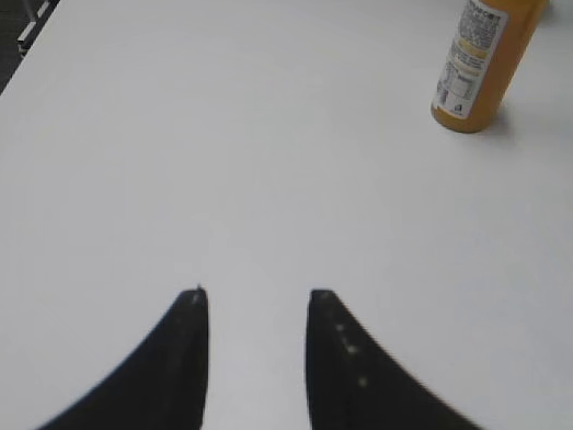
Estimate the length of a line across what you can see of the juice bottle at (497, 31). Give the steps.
Real size ≈ 5.3 cm
Edge pixels: (460, 18), (529, 43)
Size in the image = √((529 − 460)² + (43 − 18)²) = 73 px
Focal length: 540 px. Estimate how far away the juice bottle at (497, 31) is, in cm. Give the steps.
Depth = focal length × real size ÷ size in the image = 540 × 5.3 ÷ 73 = 39.2 cm
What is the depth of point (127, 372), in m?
0.083
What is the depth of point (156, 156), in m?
0.474
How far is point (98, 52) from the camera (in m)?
0.577
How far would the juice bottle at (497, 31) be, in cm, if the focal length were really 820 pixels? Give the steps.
Depth = focal length × real size ÷ size in the image = 820 × 5.3 ÷ 73 = 59.5 cm
